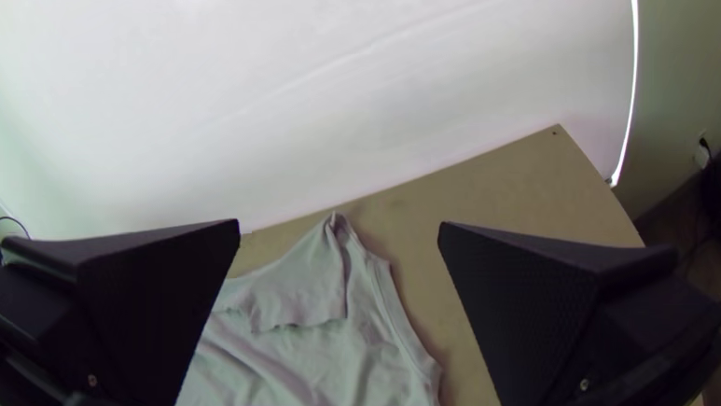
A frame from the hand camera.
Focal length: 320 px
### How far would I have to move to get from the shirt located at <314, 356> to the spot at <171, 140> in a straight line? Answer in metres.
About 0.421 m apart.

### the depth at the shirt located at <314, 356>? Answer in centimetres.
Depth: 40.4 cm.

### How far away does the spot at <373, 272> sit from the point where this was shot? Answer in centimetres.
Close to 45.8 cm.

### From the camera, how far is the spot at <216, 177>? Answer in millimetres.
Depth: 548 mm.

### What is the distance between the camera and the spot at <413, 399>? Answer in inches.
Depth: 12.6 in.

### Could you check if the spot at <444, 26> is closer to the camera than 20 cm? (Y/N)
N

